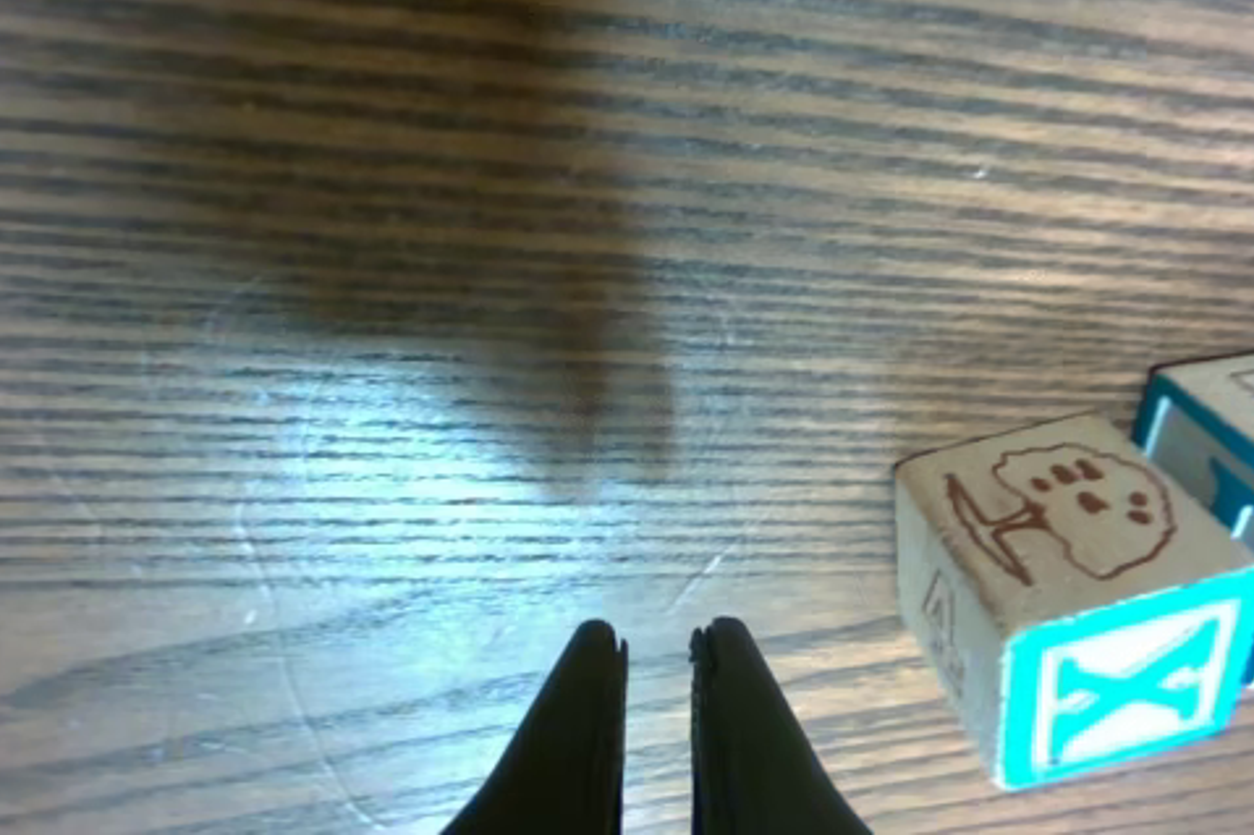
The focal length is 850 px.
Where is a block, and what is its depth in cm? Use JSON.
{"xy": [1082, 587], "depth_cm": 9.0}
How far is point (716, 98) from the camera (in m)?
0.09
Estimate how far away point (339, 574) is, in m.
0.11
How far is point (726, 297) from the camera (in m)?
0.10
